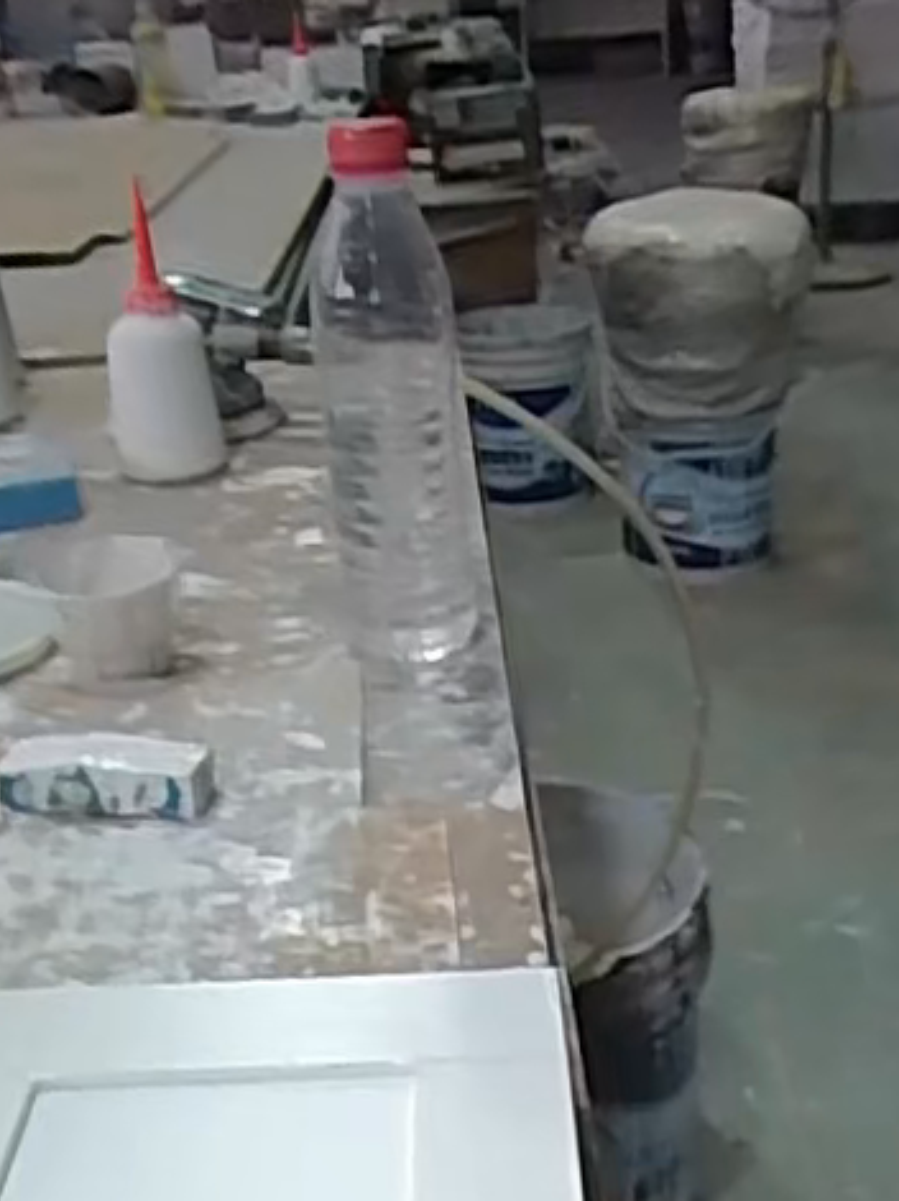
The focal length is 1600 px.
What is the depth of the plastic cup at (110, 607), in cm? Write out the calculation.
Edges: (110, 535), (110, 679)
True size ≈ 6.1 cm
Apparent size = 679 - 535 = 144 px
Depth = focal length · true size / apparent size = 1600 · 6.1 / 144 = 67.8 cm
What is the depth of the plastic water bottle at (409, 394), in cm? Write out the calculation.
Edges: (353, 118), (430, 666)
True size ≈ 22.8 cm
Apparent size = √((430 - 353)² + (666 - 118)²) = 553 px
Depth = focal length · true size / apparent size = 1600 · 22.8 / 553 = 66.0 cm
